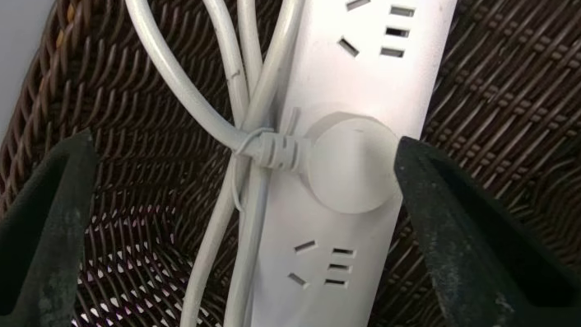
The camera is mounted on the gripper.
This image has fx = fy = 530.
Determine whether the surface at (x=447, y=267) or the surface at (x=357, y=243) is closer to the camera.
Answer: surface at (x=447, y=267)
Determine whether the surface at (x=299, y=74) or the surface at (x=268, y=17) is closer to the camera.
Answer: surface at (x=299, y=74)
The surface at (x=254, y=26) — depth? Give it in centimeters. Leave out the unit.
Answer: 18.6
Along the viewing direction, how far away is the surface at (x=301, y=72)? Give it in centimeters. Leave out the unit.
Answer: 17.1
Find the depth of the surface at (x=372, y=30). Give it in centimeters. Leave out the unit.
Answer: 17.1
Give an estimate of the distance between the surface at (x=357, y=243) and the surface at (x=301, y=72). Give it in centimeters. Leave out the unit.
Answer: 6.4
